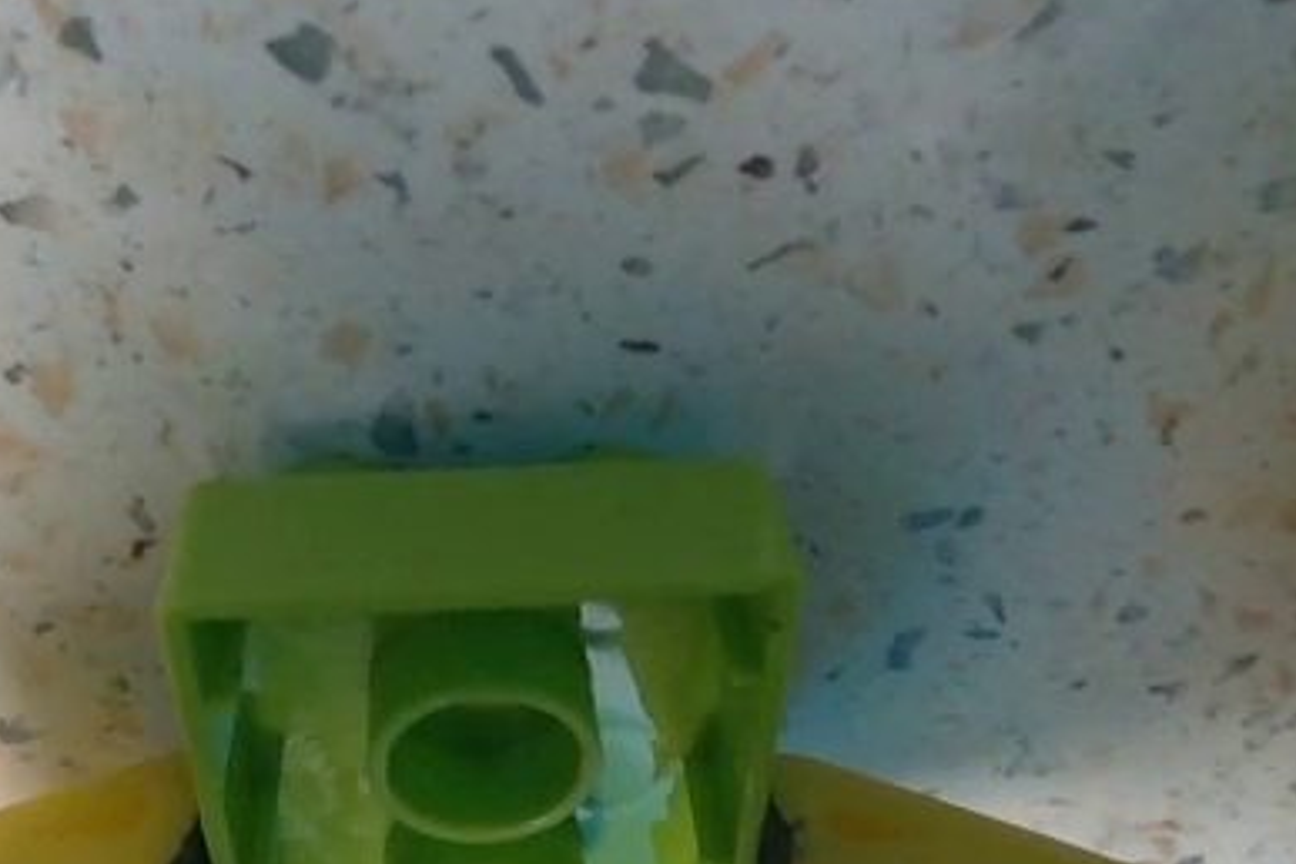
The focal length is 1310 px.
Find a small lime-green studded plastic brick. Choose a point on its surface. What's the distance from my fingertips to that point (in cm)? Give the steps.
Where the fingertips would meet: pixel (482, 815), depth ≈ 9.3 cm
Small lime-green studded plastic brick: pixel (483, 698), depth ≈ 6.8 cm
Forward = object depth - fingertip depth = 6.8 - 9.3 = -2.5 cm
Right of the fingertips ≈ 0.0 cm
Down from the fingertips ≈ -1.5 cm
Straight-line distance = √(forward² + right² + down²) = √((-2.5)² + 0.0² + (-1.5)²) = 2.9 cm
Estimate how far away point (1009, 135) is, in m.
0.067
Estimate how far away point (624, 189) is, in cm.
6.7
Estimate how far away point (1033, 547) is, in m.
0.083
